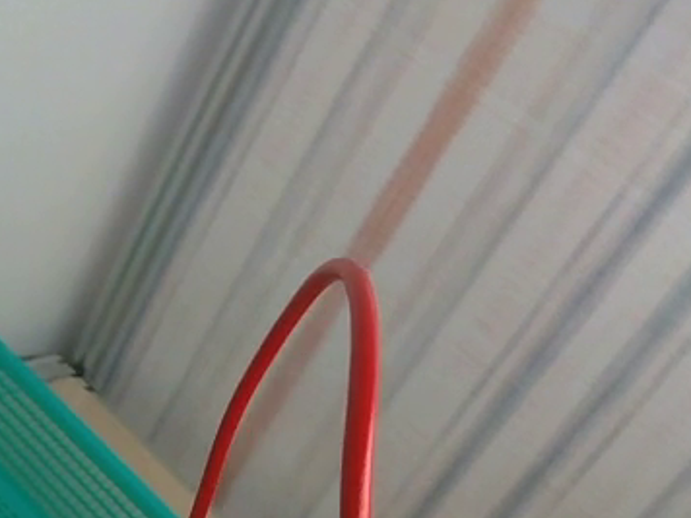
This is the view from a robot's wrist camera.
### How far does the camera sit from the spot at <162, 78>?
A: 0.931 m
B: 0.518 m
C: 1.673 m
A

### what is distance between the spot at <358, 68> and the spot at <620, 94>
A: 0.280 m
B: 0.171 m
A

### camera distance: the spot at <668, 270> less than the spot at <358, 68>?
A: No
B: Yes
B

